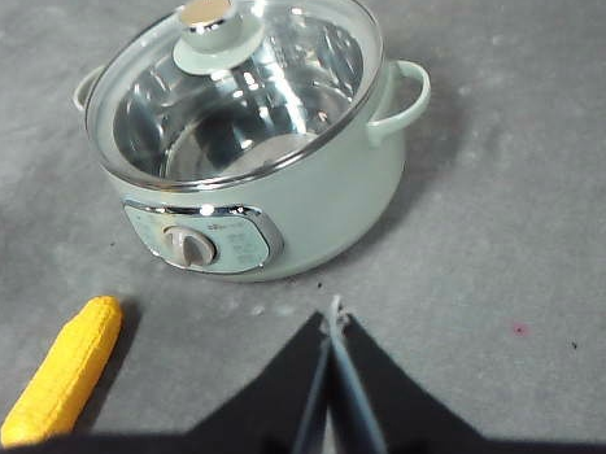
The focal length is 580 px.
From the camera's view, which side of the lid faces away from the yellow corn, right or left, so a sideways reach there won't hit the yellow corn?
Right.

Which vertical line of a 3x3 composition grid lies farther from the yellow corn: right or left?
Right.

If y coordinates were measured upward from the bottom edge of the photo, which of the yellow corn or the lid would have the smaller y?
The yellow corn.

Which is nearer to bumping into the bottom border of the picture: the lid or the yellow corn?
The yellow corn.

